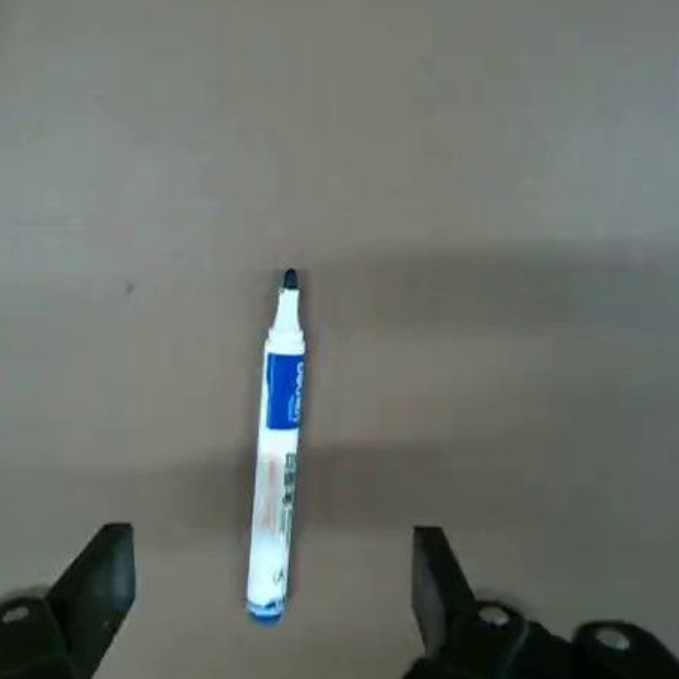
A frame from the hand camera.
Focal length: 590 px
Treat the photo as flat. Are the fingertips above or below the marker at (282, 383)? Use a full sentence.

The fingertips appear below the marker at (282, 383) in the photo.

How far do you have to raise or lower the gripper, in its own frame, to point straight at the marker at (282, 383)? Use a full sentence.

In the gripper's frame, the vertical correction needed to align with the marker at (282, 383) is 3.2 cm up.

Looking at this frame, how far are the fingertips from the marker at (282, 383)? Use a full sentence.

The gap between the jaw tips and the marker is about 6.8 cm.

